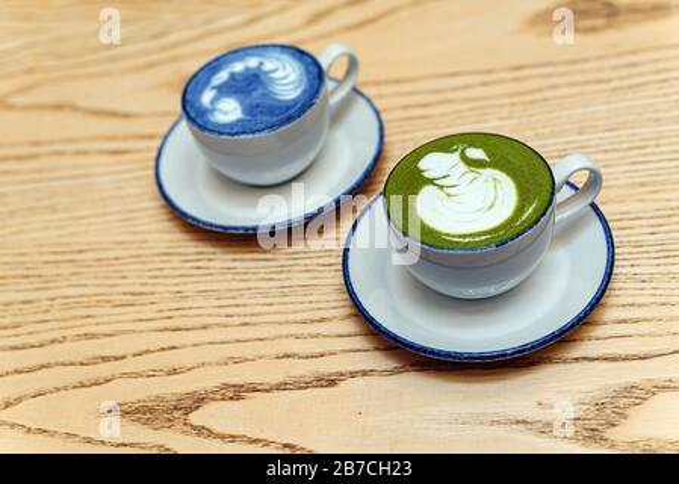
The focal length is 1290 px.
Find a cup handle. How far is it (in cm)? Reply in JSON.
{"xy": [582, 194], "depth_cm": 74.3}
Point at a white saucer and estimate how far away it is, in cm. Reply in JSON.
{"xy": [481, 316], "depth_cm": 73.1}
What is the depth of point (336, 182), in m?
0.851
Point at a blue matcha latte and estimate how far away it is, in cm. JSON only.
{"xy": [253, 89], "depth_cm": 84.0}
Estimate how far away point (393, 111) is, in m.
0.906
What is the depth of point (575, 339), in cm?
72.1
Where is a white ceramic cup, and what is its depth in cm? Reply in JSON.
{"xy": [504, 253], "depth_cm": 69.7}
